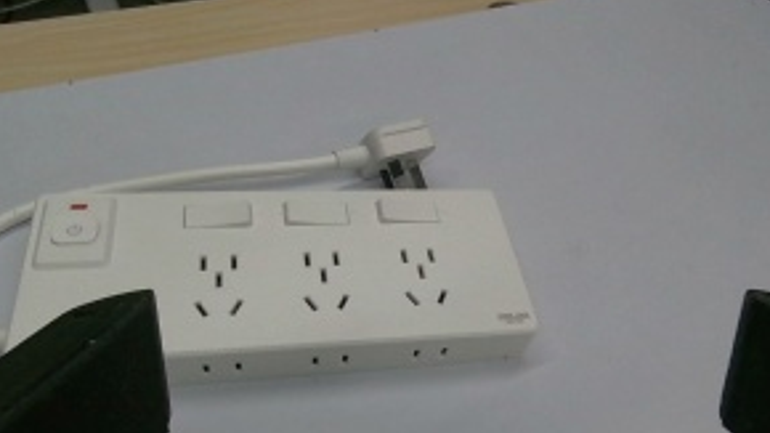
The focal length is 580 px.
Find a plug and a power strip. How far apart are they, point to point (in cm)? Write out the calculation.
Plug: pixel (399, 142), depth ~ 29.4 cm
Power strip: pixel (309, 282), depth ~ 24.7 cm
Offset across the image ~ 8.3 cm
Depth offset = 29.4 - 24.7 = 4.7 cm
Distance = sqrt(offset across the image**2 + depth offset**2) = sqrt(8.3**2 + 4.7**2) = 9.5 cm
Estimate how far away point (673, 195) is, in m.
0.36
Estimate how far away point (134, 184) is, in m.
0.28
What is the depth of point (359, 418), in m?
0.24
